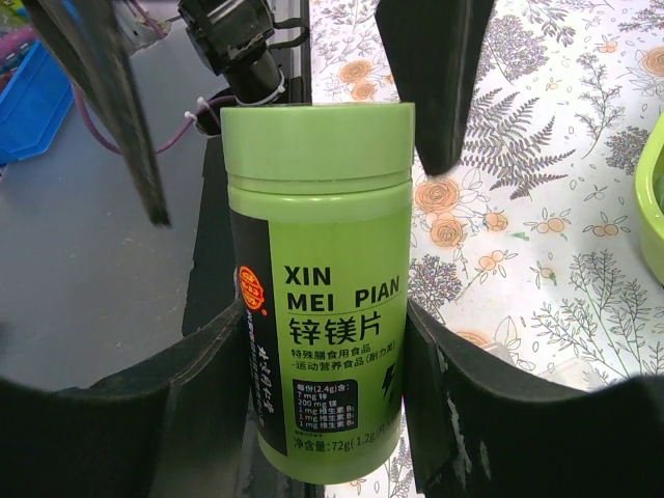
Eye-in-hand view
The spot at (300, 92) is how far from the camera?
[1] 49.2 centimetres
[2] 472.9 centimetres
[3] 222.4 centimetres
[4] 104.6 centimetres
1
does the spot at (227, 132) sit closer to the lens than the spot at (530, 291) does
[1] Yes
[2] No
1
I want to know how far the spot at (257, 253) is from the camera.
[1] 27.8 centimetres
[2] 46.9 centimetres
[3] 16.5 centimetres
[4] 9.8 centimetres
4
